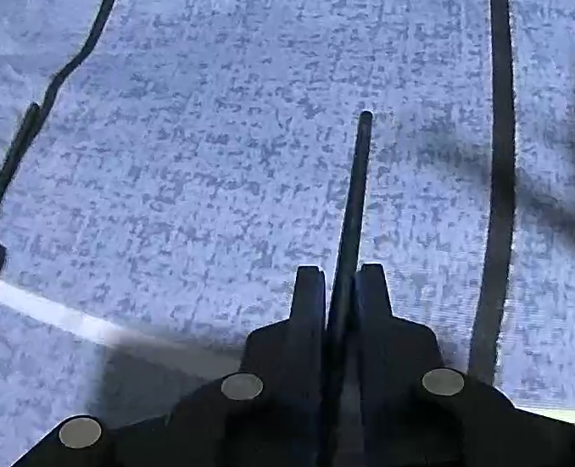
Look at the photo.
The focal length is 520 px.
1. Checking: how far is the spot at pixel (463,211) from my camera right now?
5.2 in
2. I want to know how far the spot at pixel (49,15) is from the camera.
8.3 in
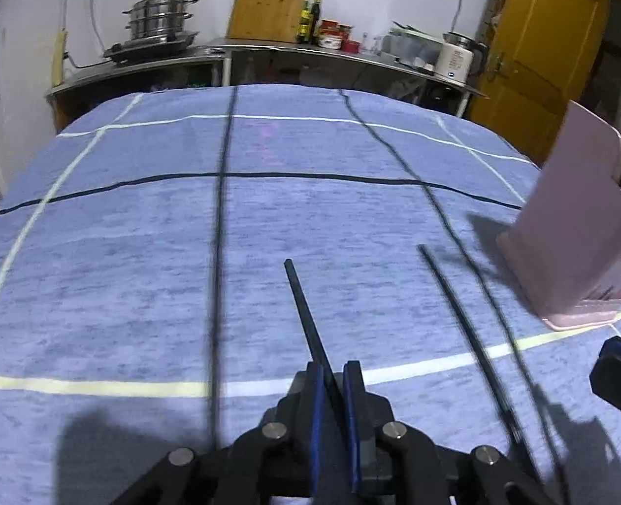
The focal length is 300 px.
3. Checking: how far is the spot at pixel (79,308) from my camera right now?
4.8 in
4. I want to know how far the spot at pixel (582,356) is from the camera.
5.5 in
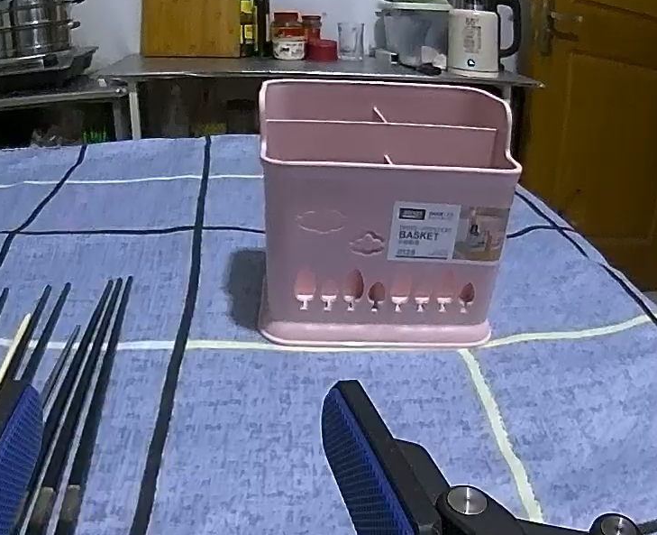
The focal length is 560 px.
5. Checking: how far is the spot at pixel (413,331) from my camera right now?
13.0 in
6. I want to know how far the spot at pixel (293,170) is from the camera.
11.1 in
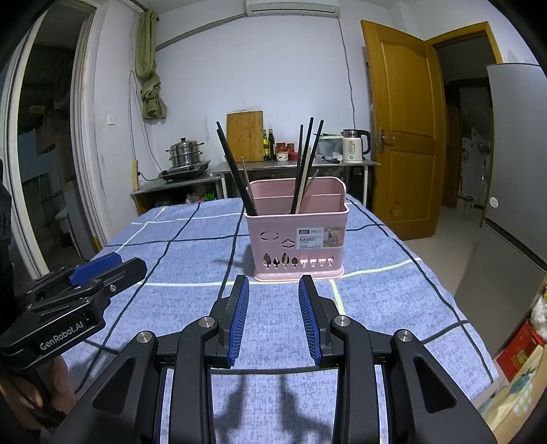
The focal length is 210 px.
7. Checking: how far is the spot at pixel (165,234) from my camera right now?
20.3 in
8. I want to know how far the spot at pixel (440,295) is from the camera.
9.0 in
